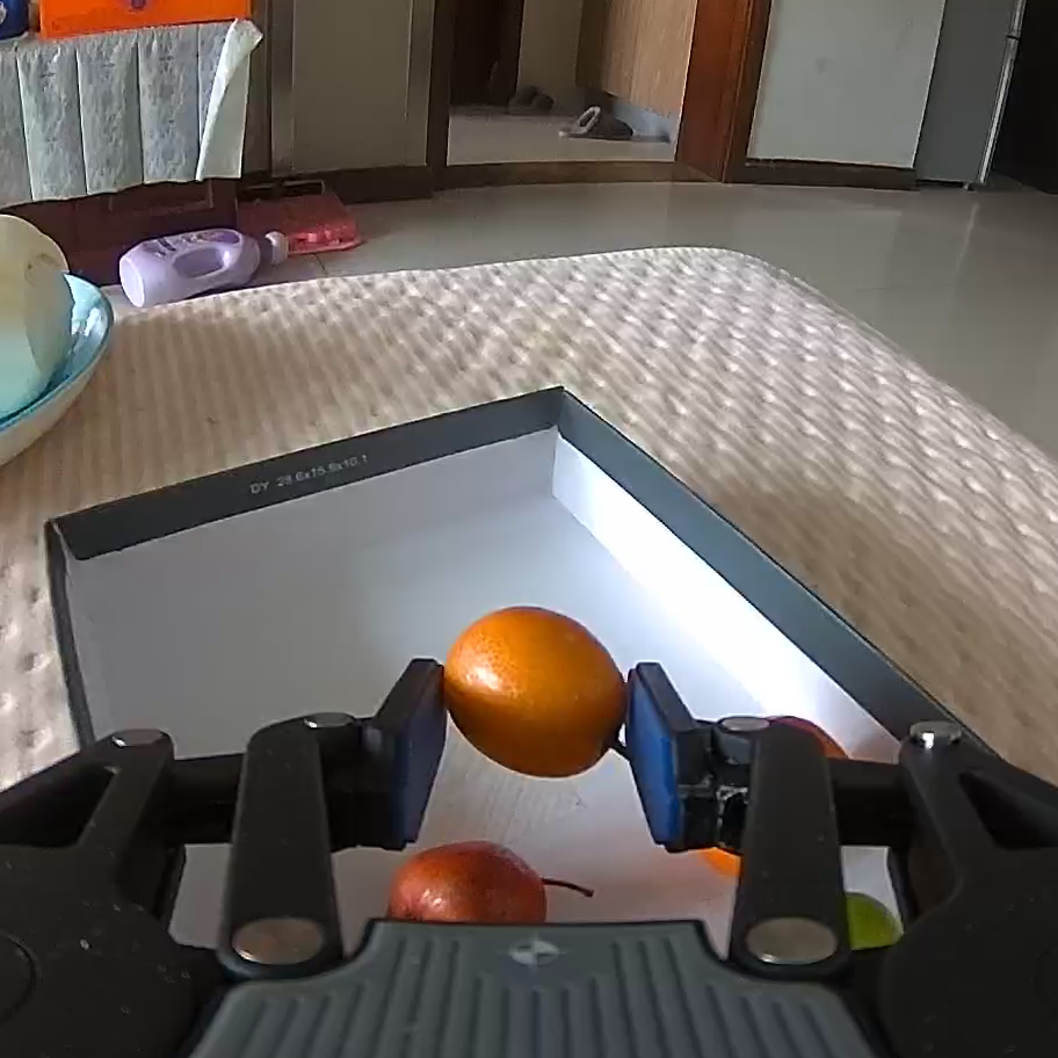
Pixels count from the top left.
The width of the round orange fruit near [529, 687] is 3 centimetres.
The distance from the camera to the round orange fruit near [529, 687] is 14 centimetres.
